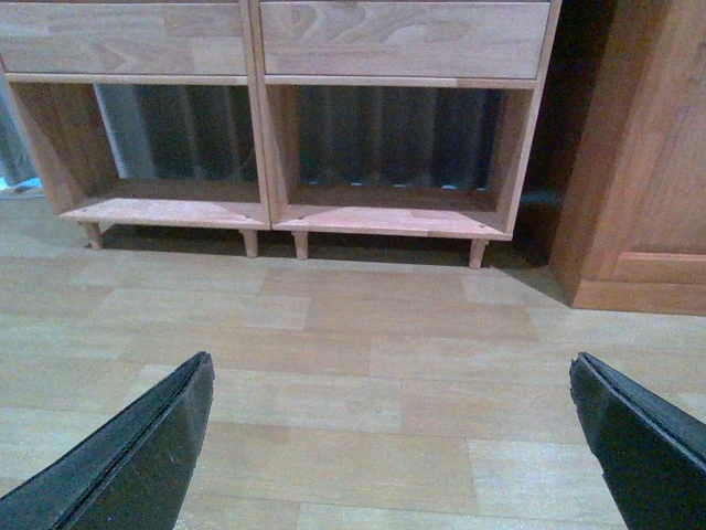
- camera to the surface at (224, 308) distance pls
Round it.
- 101 centimeters.
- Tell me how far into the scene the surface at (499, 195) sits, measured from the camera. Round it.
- 111 centimeters.
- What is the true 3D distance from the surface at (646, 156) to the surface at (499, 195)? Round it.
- 34 centimeters.
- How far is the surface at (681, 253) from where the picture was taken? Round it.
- 91 centimeters.
